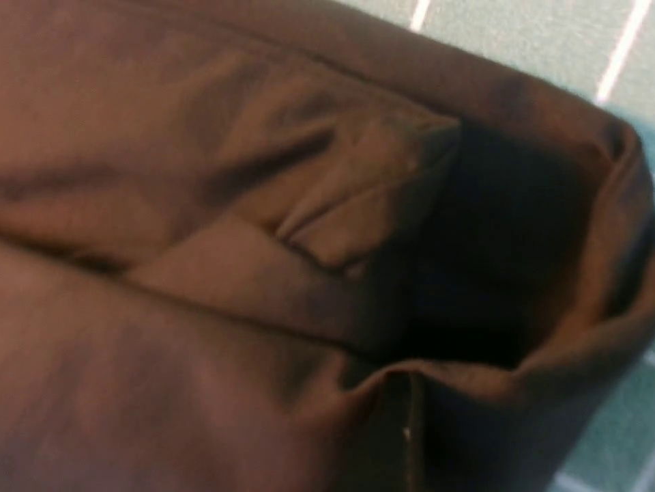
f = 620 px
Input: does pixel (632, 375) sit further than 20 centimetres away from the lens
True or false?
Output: false
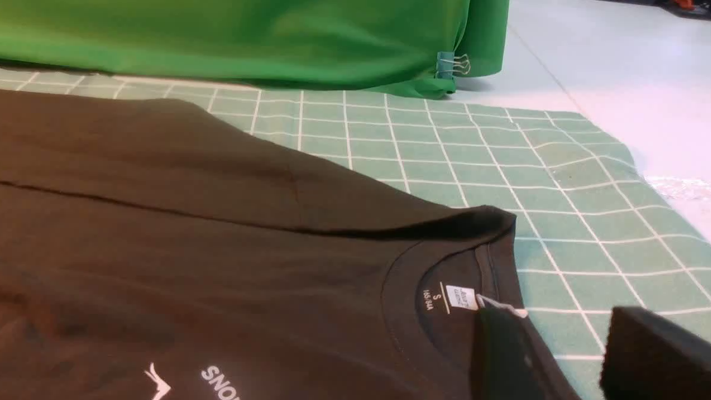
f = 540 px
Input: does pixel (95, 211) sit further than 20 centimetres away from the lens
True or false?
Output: true
